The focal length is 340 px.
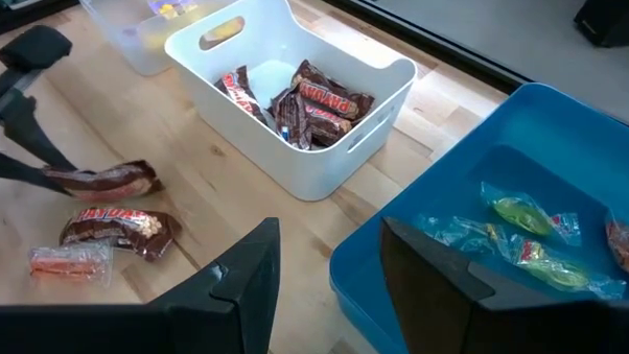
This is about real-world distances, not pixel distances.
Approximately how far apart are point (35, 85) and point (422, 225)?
453mm

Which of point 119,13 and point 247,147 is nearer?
point 247,147

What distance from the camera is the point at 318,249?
0.275 m

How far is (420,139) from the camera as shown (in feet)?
1.123

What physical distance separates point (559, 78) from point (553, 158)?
1771mm

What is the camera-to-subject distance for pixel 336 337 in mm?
238

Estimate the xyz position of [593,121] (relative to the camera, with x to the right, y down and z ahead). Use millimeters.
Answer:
(226, -45, 277)

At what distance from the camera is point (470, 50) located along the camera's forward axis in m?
0.398

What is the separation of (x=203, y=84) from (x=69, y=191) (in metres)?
0.144

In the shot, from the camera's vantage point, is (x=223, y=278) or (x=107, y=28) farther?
(x=107, y=28)

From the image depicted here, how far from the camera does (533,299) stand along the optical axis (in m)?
0.061

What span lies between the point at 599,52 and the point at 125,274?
2.388m

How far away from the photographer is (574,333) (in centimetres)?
4.2

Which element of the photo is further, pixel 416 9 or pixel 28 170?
pixel 416 9

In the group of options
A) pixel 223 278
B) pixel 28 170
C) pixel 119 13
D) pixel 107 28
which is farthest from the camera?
pixel 119 13

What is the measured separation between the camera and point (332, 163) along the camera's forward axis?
0.255 m

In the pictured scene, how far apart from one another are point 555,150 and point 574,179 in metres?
0.030

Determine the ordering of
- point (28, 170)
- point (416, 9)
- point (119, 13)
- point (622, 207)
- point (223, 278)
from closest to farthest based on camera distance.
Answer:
point (223, 278)
point (28, 170)
point (622, 207)
point (119, 13)
point (416, 9)

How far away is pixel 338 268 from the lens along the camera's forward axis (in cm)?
21.9

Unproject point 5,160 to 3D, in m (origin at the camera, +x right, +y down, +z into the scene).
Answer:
(-0.232, -0.012, 0.248)

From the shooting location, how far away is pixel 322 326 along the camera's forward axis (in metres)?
0.242

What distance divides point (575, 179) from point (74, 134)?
1.590 feet

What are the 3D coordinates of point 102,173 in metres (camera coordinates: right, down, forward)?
(-0.176, -0.003, 0.276)
